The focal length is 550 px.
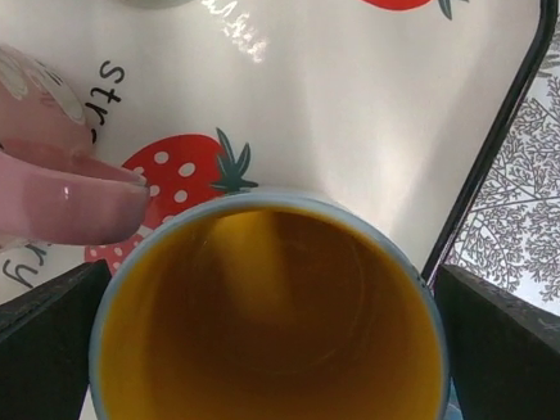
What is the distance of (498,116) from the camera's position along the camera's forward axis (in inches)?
8.88

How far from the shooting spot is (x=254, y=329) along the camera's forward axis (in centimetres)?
20.0

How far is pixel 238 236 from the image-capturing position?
204 mm

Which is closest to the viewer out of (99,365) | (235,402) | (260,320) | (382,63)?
(99,365)

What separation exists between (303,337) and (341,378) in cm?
2.5

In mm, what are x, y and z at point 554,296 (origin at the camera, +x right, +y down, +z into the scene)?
(122, 38, 244)

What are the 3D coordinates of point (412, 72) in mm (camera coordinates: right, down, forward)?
(57, -59, 237)

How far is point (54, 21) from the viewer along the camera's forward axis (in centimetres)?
24.0

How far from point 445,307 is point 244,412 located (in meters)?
0.071

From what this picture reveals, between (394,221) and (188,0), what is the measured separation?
13.0 cm

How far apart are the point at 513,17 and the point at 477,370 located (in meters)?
0.171

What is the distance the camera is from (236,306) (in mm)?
202

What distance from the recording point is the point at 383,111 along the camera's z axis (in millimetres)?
239

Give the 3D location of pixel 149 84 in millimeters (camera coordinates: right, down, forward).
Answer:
(-57, -55, 241)

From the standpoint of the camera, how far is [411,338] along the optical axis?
0.143 metres

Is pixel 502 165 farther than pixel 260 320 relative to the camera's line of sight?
Yes

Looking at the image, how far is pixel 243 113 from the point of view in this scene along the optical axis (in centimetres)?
24.1

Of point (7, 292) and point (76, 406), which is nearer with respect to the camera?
point (76, 406)

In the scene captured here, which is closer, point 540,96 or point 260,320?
point 260,320

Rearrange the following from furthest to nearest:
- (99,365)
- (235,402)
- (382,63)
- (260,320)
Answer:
(382,63)
(260,320)
(235,402)
(99,365)

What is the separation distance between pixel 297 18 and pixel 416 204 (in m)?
0.096

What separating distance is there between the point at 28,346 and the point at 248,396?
0.094 m

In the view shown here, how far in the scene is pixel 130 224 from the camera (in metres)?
0.156
